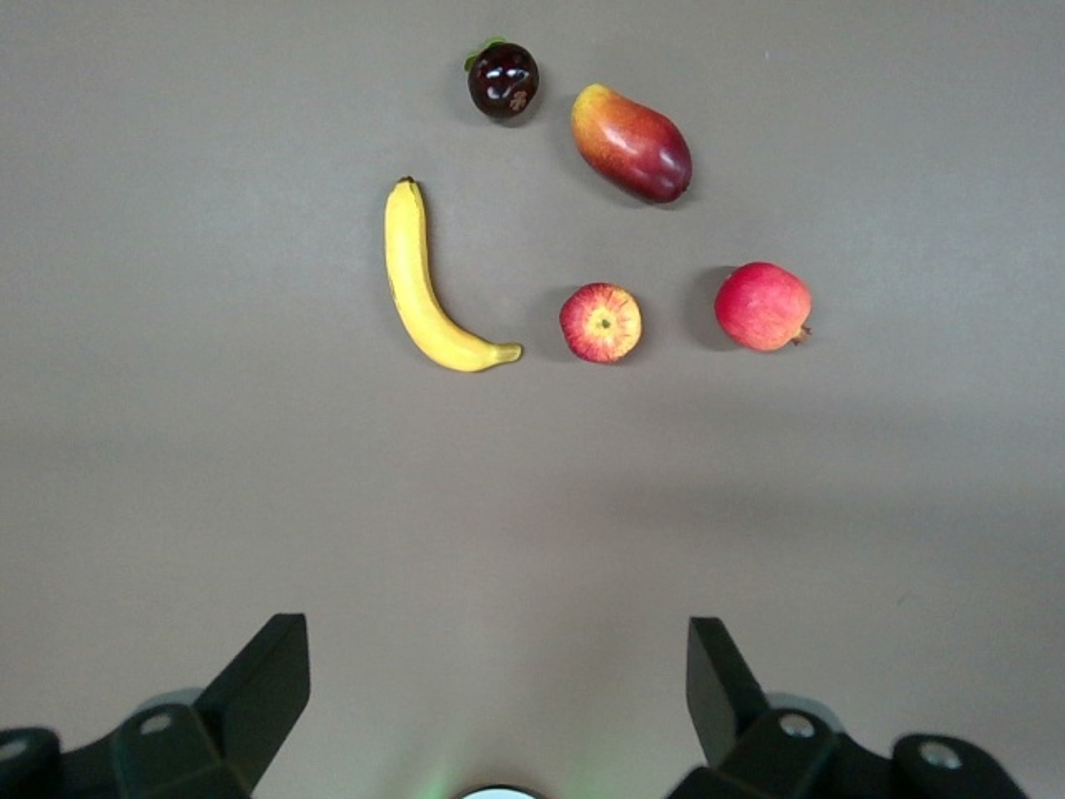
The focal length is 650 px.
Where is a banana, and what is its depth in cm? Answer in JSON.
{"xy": [460, 350], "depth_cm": 59.5}
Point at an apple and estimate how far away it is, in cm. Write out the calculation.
Position in the image: (601, 320)
Edge pixels: (561, 322), (641, 322)
Size in pixels = 641 - 561 = 80 px
Actual size ~ 6.9 cm
Depth = focal length * actual size / size in pixels = 650 * 6.9 / 80 = 56.1 cm
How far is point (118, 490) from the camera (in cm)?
66.2
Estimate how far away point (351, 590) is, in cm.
67.2
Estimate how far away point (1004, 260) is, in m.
0.59
